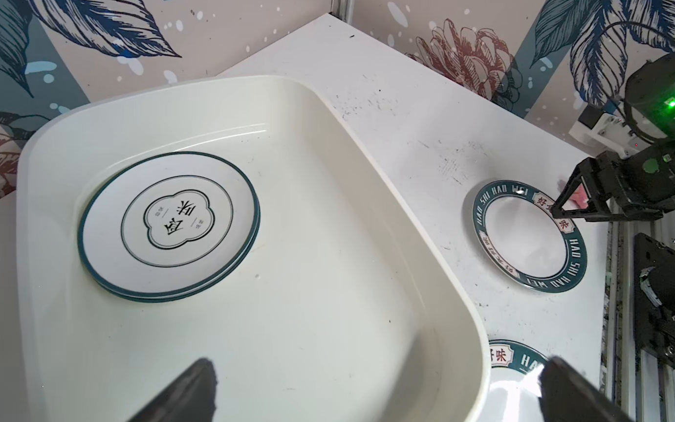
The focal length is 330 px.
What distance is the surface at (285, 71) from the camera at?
The estimated depth of the surface at (285, 71) from the camera is 62.2 centimetres.

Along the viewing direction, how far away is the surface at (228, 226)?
The depth of the surface at (228, 226) is 42.0 centimetres.

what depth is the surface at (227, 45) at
The surface at (227, 45) has a depth from the camera of 60.0 centimetres.

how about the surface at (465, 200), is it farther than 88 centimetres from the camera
No

